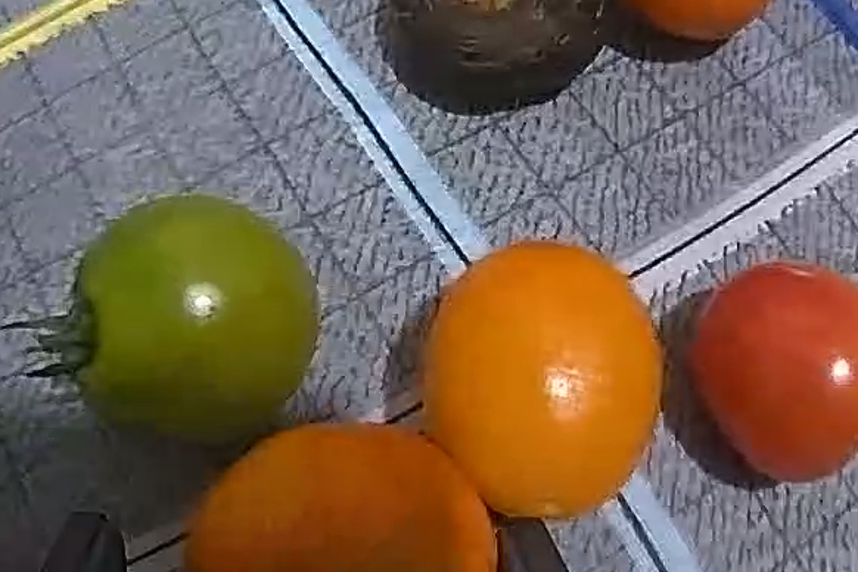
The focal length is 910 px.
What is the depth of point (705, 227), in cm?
14.9
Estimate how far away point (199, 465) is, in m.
0.143
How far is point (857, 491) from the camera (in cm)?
12.8
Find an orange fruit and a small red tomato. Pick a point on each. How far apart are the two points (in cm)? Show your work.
Orange fruit: pixel (342, 550), depth ≈ 10.1 cm
Small red tomato: pixel (793, 357), depth ≈ 11.3 cm
Difference in the image plane ≈ 6.7 cm
Depth difference = 11.3 - 10.1 = 1.2 cm
Total distance = √(difference in the image plane² + depth difference²) = √(6.7² + 1.2²) = 6.8 cm
